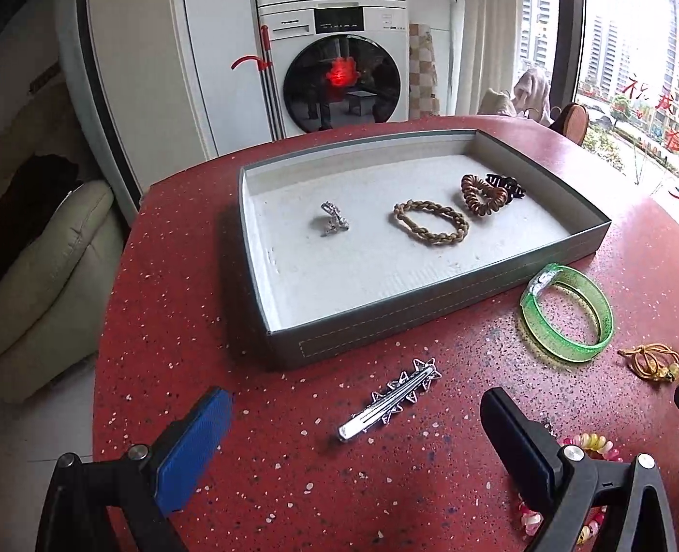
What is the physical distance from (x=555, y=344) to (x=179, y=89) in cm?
97.7

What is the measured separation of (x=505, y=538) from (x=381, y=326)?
13.0cm

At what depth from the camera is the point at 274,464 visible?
12.2cm

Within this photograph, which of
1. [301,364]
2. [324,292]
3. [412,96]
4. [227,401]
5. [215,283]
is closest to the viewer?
[227,401]

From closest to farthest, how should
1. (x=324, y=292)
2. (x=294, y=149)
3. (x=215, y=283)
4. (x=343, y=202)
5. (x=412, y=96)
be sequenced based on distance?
(x=324, y=292)
(x=215, y=283)
(x=343, y=202)
(x=294, y=149)
(x=412, y=96)

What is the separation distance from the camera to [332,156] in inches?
11.67

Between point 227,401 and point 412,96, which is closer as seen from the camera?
point 227,401

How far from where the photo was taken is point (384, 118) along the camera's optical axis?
119.5cm

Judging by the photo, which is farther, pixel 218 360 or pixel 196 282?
pixel 196 282

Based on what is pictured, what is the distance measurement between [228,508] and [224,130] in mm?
1255

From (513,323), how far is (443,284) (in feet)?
0.213

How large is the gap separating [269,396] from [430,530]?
0.108 metres

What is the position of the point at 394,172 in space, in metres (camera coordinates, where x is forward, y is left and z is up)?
(0.300, -0.057, 0.110)

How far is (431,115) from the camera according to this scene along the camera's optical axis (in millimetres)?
1268

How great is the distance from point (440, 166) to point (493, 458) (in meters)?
0.293

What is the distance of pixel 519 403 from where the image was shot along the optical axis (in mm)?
128

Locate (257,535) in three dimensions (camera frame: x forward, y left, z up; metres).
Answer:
(0.096, 0.041, -0.119)

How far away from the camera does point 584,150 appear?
396 mm

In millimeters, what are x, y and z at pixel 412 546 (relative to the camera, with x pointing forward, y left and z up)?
(87, -31, -118)

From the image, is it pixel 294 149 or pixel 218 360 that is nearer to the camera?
pixel 218 360

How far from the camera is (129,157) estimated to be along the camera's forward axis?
720 millimetres

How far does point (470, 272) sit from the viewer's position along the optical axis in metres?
0.147

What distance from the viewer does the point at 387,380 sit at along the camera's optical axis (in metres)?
0.149
